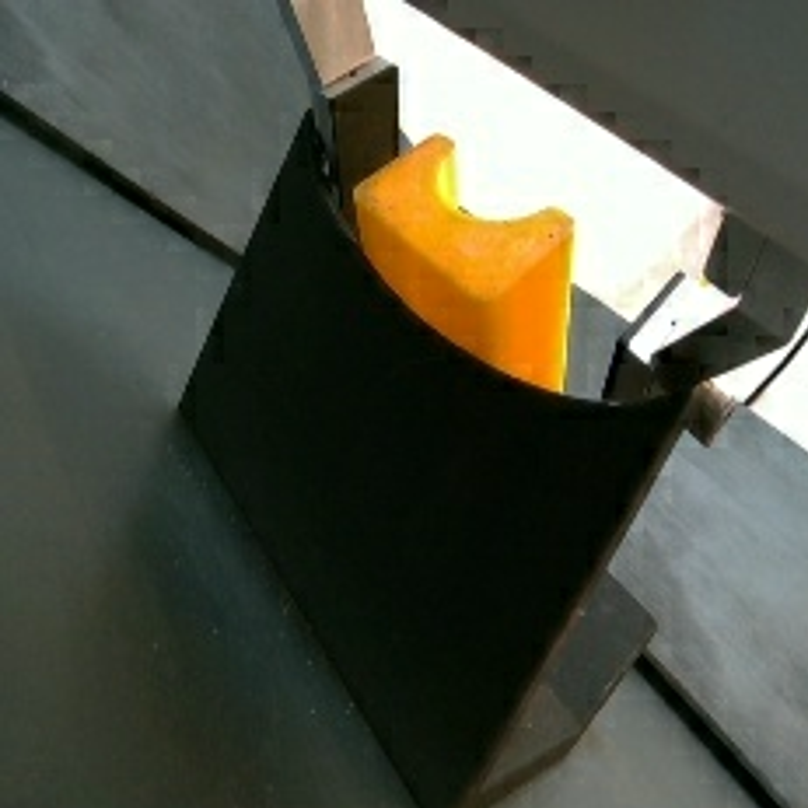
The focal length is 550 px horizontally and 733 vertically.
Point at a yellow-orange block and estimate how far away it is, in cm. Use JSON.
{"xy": [498, 292], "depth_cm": 11.0}
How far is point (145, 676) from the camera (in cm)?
8.4
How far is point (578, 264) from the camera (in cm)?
58.1
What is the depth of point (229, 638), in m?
0.103
